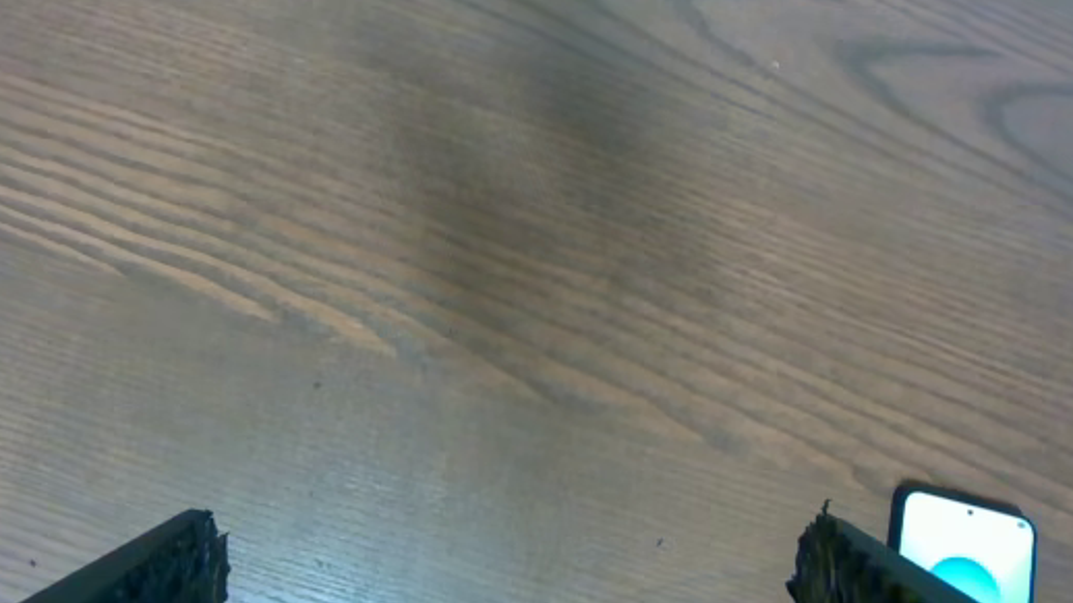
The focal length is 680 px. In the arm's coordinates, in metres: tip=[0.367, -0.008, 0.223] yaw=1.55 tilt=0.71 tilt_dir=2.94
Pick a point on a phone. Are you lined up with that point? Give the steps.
Phone: pixel (960, 533)
Where the gripper would land, going straight down: (436, 497)
Gap right in the picture ≈ 0.266 m
Gap up in the picture ≈ -0.017 m
Picture right, in the arm's axes = (cos(yaw), sin(yaw)) = (cos(1.55), sin(1.55)) = (0.021, 1.000)
Picture up, in the arm's axes = (-sin(yaw), cos(yaw)) = (-1.000, 0.021)
Move = gap right * picture right + gap up * picture up = 0.266 * (0.021, 1.000) + (-0.017) * (-1.000, 0.021) = (0.023, 0.266) m
Goal = tip + move = (0.367, -0.008) + (0.023, 0.266) = (0.390, 0.258) m
Length of the move = sqrt(0.023^2 + 0.266^2) = 0.267 m
Lined up (within 0.02 m)? 0.267 >= 0.02, so no
